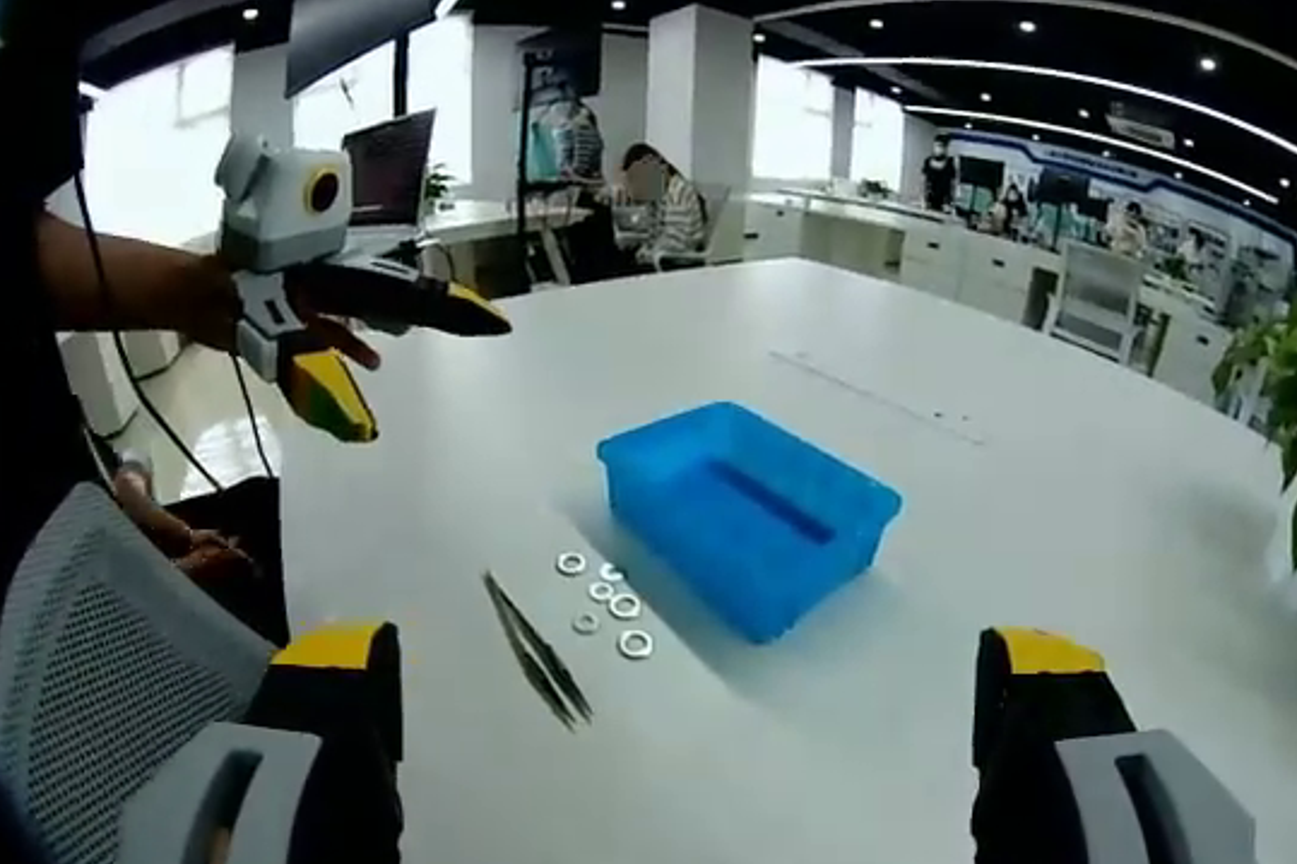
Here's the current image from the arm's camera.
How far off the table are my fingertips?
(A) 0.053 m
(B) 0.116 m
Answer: (B)
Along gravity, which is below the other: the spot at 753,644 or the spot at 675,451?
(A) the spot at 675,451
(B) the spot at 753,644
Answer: (B)
